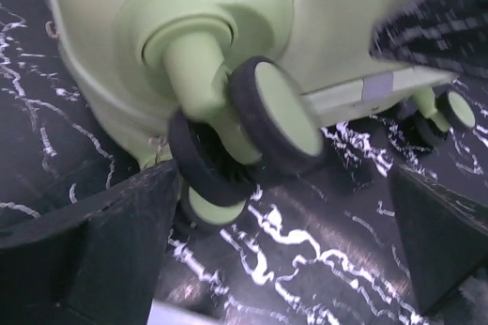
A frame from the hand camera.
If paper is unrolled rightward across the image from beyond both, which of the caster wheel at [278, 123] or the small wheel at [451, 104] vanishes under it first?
the caster wheel
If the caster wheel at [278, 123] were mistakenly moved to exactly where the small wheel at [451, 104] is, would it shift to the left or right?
right
